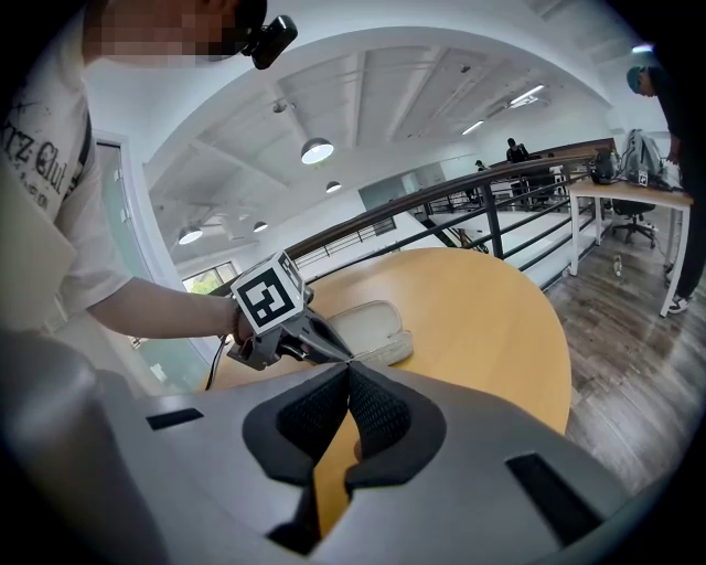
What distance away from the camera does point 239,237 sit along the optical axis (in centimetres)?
374.2

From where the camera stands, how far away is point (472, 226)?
412.3 centimetres

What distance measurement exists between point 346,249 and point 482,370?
602.6 centimetres

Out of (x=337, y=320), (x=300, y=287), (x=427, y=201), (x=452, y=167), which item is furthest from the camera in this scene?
(x=452, y=167)

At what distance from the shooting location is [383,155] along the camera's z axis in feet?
17.298

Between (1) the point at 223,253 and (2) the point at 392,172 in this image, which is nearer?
(1) the point at 223,253

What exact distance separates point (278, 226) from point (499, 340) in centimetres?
681.3

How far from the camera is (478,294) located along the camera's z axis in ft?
0.965

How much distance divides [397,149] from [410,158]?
610 mm

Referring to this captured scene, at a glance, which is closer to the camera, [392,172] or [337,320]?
[337,320]

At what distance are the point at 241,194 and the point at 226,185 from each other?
2.808ft

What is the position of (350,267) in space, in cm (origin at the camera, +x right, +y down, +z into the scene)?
(-1.5, -6.2, 89.7)

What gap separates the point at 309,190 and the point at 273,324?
648.6 centimetres

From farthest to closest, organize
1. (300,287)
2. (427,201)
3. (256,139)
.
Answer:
(256,139) > (427,201) > (300,287)

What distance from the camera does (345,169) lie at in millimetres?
5412

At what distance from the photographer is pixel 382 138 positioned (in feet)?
16.395

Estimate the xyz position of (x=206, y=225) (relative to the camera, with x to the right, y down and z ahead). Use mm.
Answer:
(-3498, -1280, 3133)

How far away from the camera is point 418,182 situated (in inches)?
227.59

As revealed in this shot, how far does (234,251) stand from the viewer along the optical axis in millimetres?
5150

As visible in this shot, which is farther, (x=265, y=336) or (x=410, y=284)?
(x=410, y=284)

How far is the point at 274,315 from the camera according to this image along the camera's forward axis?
176 millimetres

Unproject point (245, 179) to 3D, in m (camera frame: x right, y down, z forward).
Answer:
(-2.975, -2.763, 3.736)

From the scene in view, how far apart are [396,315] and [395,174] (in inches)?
270.49
